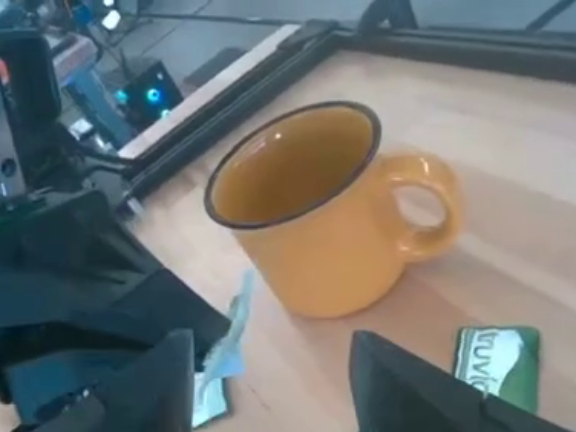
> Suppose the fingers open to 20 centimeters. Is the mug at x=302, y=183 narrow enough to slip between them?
Yep.
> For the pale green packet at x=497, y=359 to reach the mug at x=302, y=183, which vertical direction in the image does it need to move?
up
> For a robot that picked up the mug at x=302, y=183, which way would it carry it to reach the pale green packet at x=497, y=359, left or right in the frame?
right
